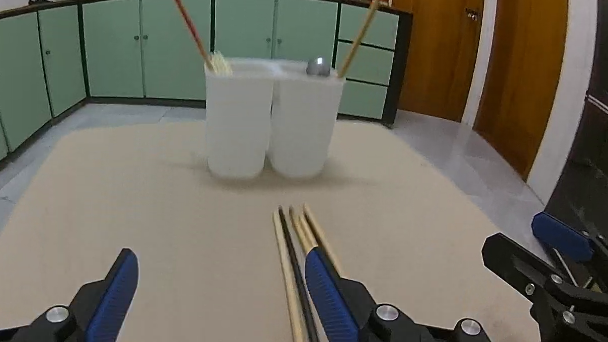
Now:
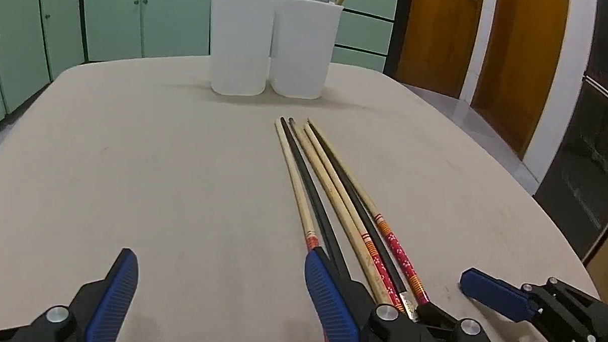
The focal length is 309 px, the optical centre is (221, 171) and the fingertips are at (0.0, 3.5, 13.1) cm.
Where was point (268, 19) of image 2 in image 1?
[267, 100]
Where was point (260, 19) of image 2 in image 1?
[258, 100]
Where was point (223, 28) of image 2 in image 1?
[220, 110]
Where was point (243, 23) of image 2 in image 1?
[240, 106]
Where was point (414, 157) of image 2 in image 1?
[412, 241]
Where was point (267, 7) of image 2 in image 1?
[266, 88]
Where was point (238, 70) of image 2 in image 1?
[235, 152]
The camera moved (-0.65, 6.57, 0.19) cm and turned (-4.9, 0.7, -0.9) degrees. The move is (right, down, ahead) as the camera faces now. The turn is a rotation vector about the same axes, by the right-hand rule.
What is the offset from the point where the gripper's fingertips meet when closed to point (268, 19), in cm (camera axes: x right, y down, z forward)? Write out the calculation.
Match in image 1: (267, 100)
Lens distortion: too large to triangulate
Depth by eye ≈ 30.3 cm
Right of the camera ≈ 5.1 cm
Down from the camera ≈ -16.4 cm
From the fingertips = (right, down, depth) − fingertips = (5.1, -16.4, 30.3) − (0.0, 3.5, 13.1) = (5.1, -19.9, 17.2) cm
If I closed now, would that point be between the fingertips? no
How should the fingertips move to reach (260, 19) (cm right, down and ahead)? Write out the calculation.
Match in image 1: (258, 100)
Lens distortion: too large to triangulate
Depth by eye ≈ 30.2 cm
Right of the camera ≈ 4.2 cm
Down from the camera ≈ -16.4 cm
From the fingertips = (right, down, depth) − fingertips = (4.2, -16.4, 30.2) − (0.0, 3.5, 13.1) = (4.2, -19.9, 17.1) cm
If I closed now, would that point be between the fingertips? no
